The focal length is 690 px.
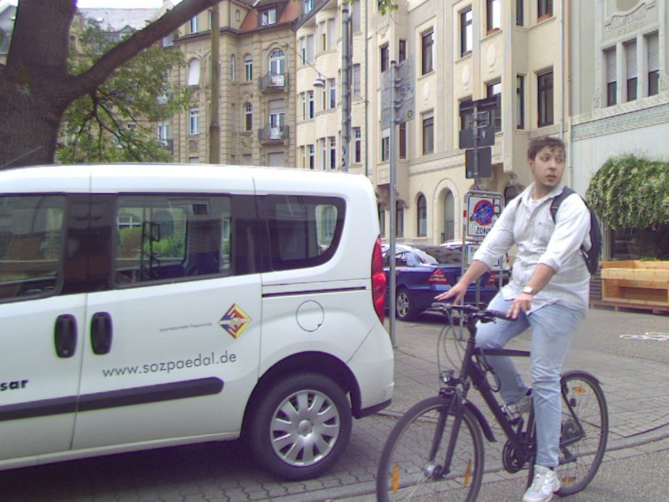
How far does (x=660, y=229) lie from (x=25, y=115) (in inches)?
614

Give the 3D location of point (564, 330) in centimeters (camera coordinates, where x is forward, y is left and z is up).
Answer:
(372, -128, -42)

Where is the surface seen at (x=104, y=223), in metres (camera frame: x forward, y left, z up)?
(3.76, 1.21, 0.14)

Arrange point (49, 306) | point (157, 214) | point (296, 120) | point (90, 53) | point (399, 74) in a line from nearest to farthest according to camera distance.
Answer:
1. point (49, 306)
2. point (157, 214)
3. point (399, 74)
4. point (90, 53)
5. point (296, 120)

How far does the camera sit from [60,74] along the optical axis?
36.7ft

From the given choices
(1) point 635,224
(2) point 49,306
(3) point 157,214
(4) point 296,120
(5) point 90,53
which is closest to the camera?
(2) point 49,306

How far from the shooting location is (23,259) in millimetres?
3622

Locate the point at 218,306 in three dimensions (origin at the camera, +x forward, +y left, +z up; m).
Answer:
(3.96, 0.65, -0.30)

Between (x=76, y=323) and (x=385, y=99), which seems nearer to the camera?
(x=76, y=323)

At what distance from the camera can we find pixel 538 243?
3.93 meters

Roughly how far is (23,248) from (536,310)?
260cm

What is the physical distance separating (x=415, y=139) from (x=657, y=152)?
14650mm

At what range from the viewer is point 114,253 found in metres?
3.81

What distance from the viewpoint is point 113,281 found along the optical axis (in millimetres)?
3779

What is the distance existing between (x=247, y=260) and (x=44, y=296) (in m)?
1.06

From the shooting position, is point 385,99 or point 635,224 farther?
point 635,224

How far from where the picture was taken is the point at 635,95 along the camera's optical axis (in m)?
19.5

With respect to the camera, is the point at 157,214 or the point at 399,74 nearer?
the point at 157,214

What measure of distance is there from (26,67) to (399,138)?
28357mm

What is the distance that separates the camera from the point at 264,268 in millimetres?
4059

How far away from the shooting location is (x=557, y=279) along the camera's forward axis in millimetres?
3476

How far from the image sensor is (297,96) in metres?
46.4

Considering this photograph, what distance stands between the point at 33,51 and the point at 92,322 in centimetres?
876
